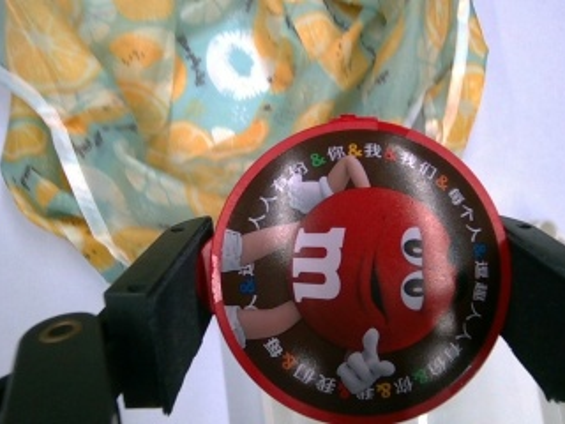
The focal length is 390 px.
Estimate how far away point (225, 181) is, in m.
0.228
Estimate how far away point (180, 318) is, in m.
0.076
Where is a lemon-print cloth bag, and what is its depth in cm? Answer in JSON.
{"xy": [161, 85], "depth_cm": 22.8}
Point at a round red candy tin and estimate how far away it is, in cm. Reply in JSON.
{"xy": [359, 257], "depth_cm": 7.9}
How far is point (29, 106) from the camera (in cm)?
18.2
